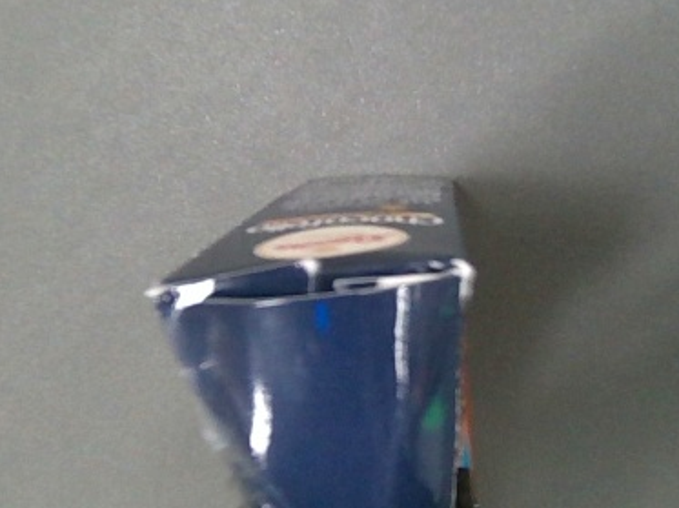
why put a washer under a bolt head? It spreads the clamping load over a wider area and protects the surface.
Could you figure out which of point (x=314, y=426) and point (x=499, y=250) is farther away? point (x=499, y=250)
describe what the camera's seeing A dark blue cardboard package with worn white edges and an oval cream label with reddish lettering sits against a plain grey surface.
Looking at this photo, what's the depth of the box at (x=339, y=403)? 0.085 m
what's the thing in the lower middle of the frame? A dark blue cardboard box.
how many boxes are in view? Just one.
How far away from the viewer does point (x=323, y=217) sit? 0.120 m
